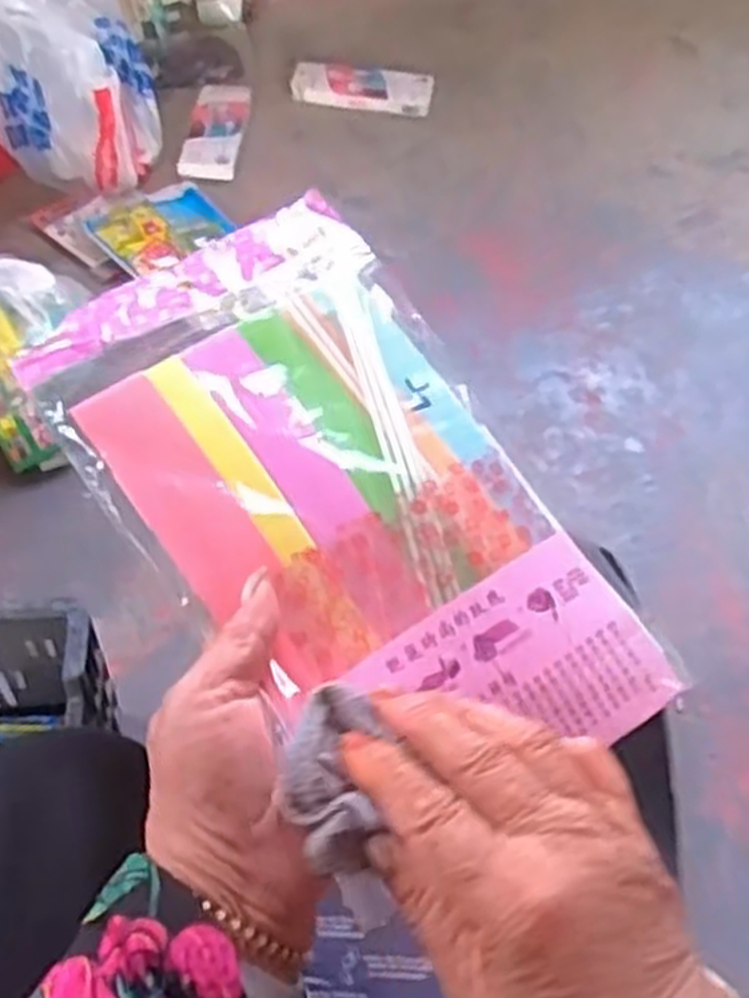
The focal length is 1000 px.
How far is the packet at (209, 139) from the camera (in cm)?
145.5
